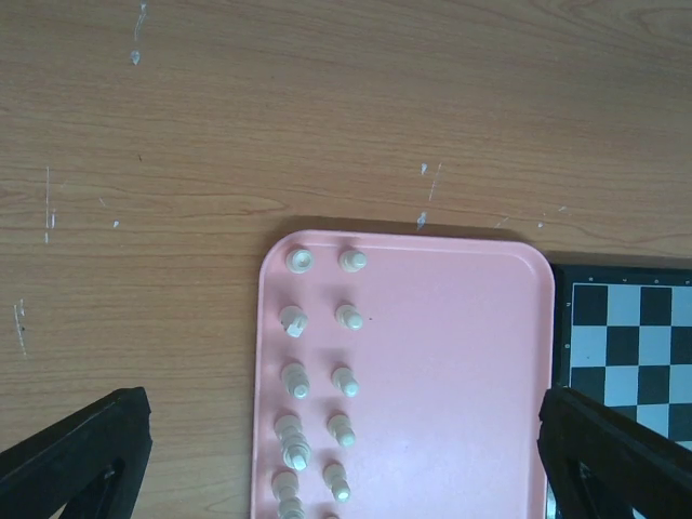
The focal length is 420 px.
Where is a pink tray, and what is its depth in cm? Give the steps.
Position in the image: (448, 357)
Edge pixels: (256, 373), (548, 384)
Size in the image = √((548 − 256)² + (384 − 373)²) = 292 px
True size ≈ 22.0 cm
Depth = focal length × true size / size in the image = 420 × 22.0 / 292 = 31.6 cm
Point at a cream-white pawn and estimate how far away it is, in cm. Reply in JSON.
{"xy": [335, 473], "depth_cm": 29.3}
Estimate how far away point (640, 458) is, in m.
0.062
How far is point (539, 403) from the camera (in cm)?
32.7
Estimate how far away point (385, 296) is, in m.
0.303
